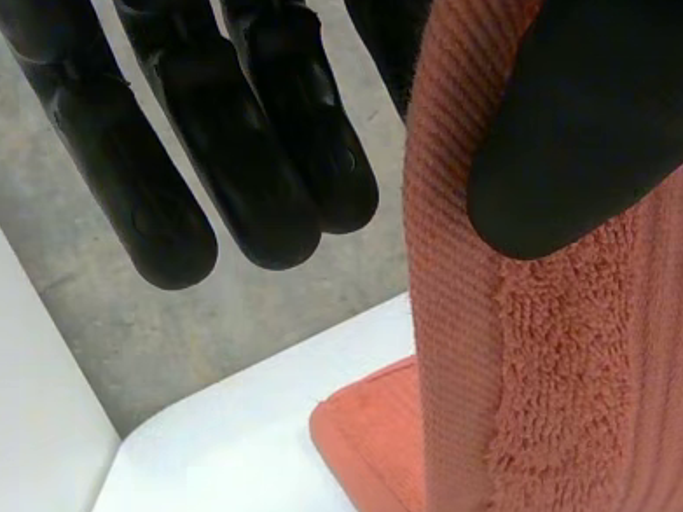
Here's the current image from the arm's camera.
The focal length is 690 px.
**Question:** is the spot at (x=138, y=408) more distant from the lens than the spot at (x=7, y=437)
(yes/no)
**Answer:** Yes.

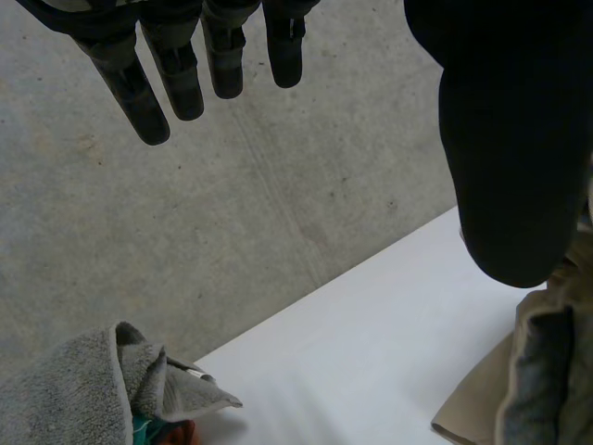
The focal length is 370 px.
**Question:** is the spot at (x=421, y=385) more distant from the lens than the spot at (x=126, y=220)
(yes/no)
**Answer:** No.

